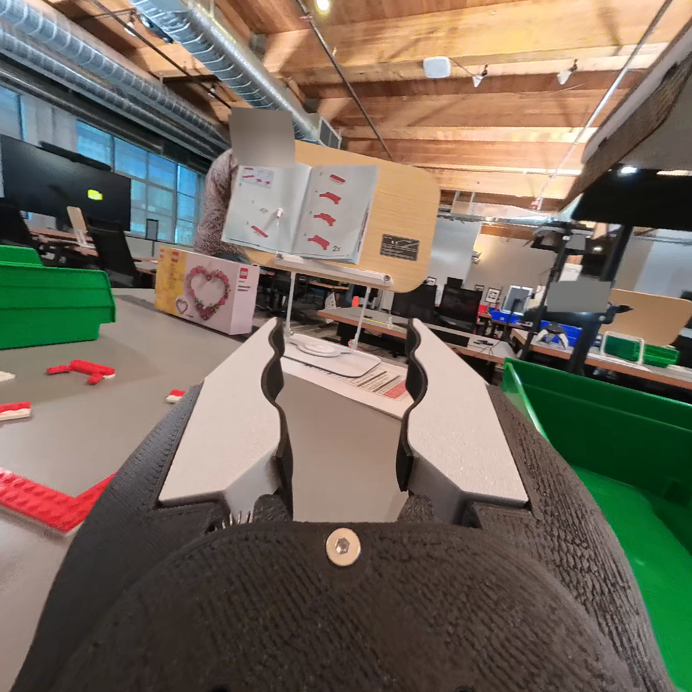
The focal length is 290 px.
What's farther from the viewpoint: the point at (204, 81) or the point at (559, 462)? Use a full sentence. Of the pair the point at (204, 81) and the point at (559, 462), the one farther out is the point at (204, 81).
Where along the depth axis is the point at (38, 152), counting from the camera? Use a full sentence. Measured from the camera, the point at (38, 152) is 13.8 feet away.
Work out how far the point at (393, 316) is from the camera's viewpoint. Answer in a sentence. The distance between the camera and the point at (393, 316) comes out to 7.7 feet.
From the camera's point of view, which is nearer: the point at (505, 149) or the point at (293, 428)? Use a full sentence. Comparing the point at (505, 149) and the point at (293, 428), the smaller distance from the camera belongs to the point at (293, 428).
How much distance separates the camera from the point at (151, 354)? Use a full sentence. The range from the camera to the point at (151, 354) is 1.4 feet.
Measure the straight-line distance from the point at (38, 152) to the point at (559, 462). Use a full sentence. The straight-line distance between the point at (38, 152) and the point at (559, 462) is 22.1 feet.
